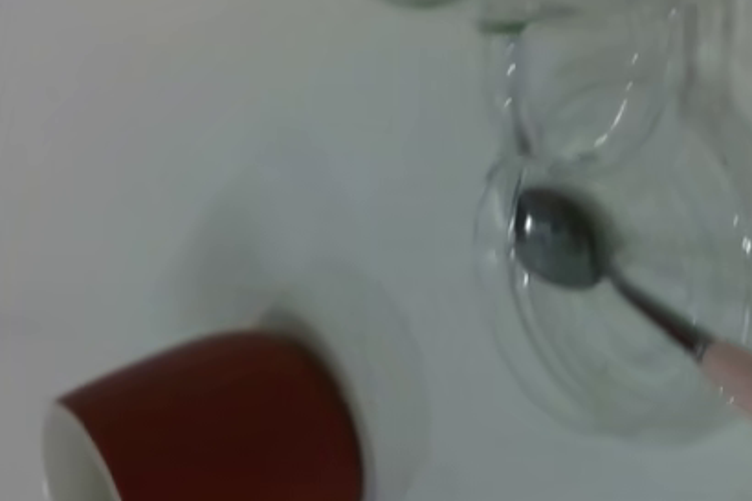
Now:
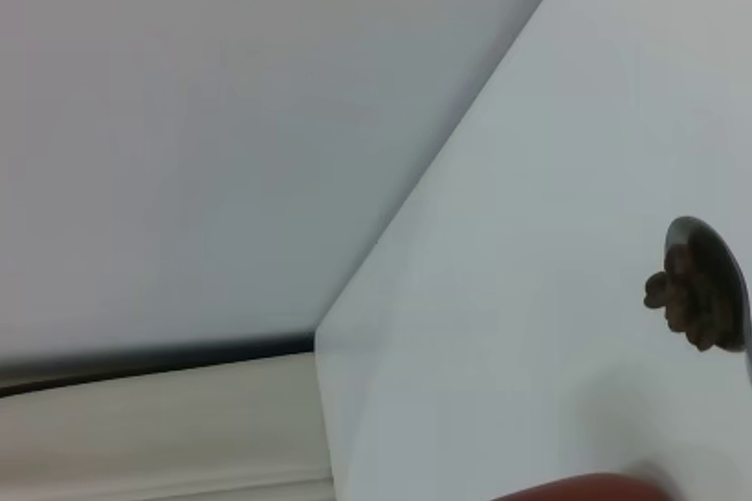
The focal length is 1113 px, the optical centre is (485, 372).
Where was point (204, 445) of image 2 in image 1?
out of view
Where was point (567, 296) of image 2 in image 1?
[149, 159]
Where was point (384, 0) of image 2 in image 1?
out of view
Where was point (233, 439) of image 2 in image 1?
out of view
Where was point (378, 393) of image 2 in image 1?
out of view
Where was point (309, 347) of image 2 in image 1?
out of view
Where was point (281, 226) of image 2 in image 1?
out of view
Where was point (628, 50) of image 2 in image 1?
out of view
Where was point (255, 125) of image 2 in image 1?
out of view
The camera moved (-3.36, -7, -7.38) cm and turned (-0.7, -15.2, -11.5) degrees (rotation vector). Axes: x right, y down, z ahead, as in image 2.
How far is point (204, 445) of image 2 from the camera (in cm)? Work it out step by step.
Match in image 1: out of view, so can't triangulate
Estimated depth ≈ 103.3 cm
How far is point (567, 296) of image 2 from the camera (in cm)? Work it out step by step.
Match in image 1: (149, 159)
Lens distortion: small
With the camera's turn undone = (149, 159) rotated by (0.7, 15.2, 11.5) degrees = (500, 122)
Disparity in y = 122 - 296 = -174 px
Pixels from centre = 122 - 372 = -250 px
Depth = (focal length * move down - pixels from centre * move ahead) / disparity = (1113 * (-7) - (-250) * (-7.38)) / (-174) = (-7791 - 1845) / (-174) = -9636 / (-174) = 55.4 cm
